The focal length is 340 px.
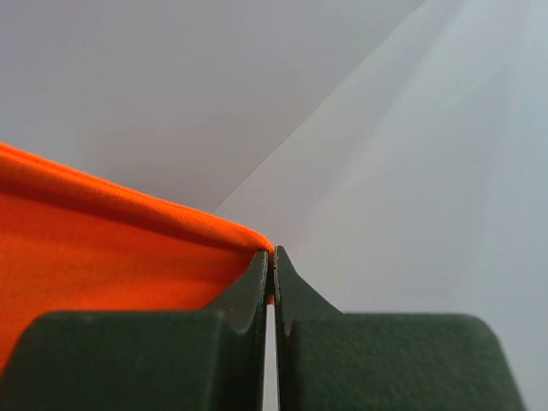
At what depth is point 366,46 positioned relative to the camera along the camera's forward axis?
1.961 feet

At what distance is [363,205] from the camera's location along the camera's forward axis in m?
0.511

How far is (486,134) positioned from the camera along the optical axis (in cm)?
43.6

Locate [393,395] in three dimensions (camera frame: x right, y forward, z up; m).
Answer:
(0.010, 0.029, -0.016)

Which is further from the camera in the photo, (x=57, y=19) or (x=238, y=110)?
(x=238, y=110)

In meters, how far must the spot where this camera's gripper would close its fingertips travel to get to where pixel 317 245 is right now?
0.397

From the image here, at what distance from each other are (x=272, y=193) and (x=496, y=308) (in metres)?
0.420

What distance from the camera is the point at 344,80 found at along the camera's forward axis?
64.3cm

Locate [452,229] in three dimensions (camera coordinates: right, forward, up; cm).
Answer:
(22.6, 42.4, -2.5)

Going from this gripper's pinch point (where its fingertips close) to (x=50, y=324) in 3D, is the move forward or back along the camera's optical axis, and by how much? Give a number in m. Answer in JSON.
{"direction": "back", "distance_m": 0.116}

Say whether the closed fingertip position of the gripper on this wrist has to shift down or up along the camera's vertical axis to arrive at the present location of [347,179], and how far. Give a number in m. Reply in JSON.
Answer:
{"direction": "up", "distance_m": 0.068}

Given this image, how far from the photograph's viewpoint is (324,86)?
647 millimetres

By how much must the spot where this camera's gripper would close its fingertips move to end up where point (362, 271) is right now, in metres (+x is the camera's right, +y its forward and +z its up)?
(0.126, 0.325, -0.069)

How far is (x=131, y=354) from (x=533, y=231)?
464mm

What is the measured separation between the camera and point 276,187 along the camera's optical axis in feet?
2.220

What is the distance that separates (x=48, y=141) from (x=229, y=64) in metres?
0.400

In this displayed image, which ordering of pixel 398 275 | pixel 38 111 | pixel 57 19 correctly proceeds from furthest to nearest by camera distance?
pixel 38 111, pixel 57 19, pixel 398 275

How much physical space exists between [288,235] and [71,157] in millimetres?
490

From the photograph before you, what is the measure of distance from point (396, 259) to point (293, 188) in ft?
0.808

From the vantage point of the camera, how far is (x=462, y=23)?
20.13 inches

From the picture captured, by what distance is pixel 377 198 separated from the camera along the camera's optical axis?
0.502m

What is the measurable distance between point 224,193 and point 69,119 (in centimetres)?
35.3

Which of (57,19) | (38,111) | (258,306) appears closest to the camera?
(258,306)

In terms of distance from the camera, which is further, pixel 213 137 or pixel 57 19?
pixel 213 137

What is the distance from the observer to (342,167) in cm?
56.5

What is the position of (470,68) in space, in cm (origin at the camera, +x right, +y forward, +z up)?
(28.4, 48.2, 20.3)

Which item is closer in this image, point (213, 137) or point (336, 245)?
point (336, 245)
